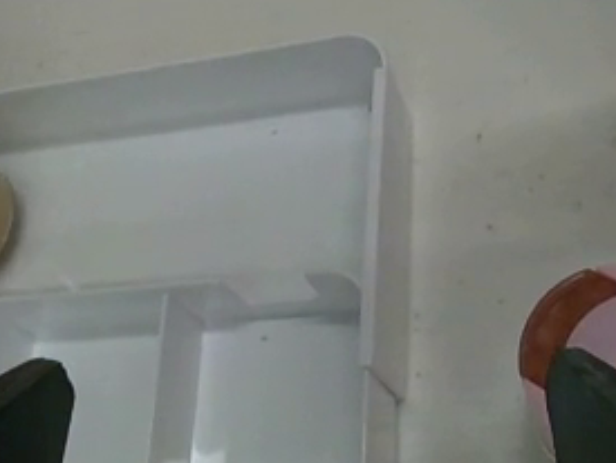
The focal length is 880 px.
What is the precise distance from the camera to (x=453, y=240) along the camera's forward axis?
33.8 centimetres

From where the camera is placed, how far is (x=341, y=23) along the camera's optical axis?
0.404 meters

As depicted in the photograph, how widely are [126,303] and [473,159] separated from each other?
0.147 meters

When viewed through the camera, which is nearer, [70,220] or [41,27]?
[70,220]

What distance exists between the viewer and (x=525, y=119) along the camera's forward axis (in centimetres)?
35.1

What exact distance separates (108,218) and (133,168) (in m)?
0.026

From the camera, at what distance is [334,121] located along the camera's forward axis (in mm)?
378

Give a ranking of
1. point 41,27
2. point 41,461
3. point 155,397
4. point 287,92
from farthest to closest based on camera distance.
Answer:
point 41,27 → point 287,92 → point 155,397 → point 41,461

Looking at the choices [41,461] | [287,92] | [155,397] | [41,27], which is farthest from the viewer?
[41,27]

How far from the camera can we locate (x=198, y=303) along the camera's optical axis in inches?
13.16

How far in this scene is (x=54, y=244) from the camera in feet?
1.313

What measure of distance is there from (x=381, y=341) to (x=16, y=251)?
0.194m

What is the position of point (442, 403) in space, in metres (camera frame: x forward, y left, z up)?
(0.312, -0.048, -0.062)

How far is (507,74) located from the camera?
36.3cm

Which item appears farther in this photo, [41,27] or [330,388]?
[41,27]

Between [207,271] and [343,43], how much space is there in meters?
0.108

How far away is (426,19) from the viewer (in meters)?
0.388

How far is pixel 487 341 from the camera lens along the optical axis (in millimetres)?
316

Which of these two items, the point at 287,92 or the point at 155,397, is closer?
the point at 155,397

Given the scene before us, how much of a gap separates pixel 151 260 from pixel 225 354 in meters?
0.060

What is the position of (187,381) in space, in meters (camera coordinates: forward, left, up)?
(0.338, 0.046, -0.058)

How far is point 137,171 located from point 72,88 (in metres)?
0.045

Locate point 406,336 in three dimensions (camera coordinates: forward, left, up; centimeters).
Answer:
(32.5, -3.7, -3.9)
